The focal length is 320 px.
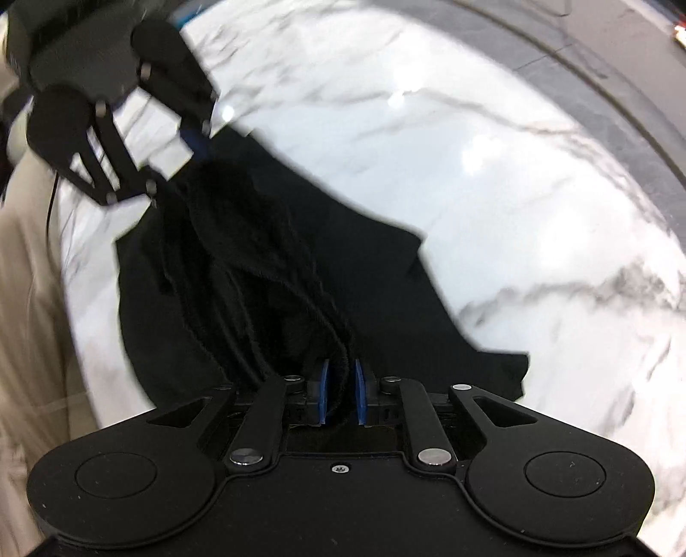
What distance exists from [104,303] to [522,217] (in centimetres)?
37.7

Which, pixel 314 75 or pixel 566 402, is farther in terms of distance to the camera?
pixel 314 75

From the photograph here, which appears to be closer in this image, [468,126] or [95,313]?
[468,126]

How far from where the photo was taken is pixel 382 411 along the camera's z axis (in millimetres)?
90

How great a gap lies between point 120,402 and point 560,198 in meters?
0.402

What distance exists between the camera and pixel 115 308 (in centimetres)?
25.2

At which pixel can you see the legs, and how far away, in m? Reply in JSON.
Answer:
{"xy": [407, 300], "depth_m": 0.173}

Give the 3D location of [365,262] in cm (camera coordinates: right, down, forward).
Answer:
(1.2, -1.6, 18.3)

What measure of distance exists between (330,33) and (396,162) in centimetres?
21.4

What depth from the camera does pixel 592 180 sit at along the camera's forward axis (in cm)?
17.7

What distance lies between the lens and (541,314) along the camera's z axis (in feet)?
0.561

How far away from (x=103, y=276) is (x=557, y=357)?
1.328 ft

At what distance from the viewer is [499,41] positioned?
29.26 inches

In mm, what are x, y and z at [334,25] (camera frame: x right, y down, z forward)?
(-12, -311, 278)

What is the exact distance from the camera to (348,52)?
0.847 feet

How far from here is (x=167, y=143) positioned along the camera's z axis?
28.8 centimetres

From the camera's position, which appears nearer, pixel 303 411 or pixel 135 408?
pixel 303 411

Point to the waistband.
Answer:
(257, 274)

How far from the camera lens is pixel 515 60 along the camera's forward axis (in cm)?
72.3
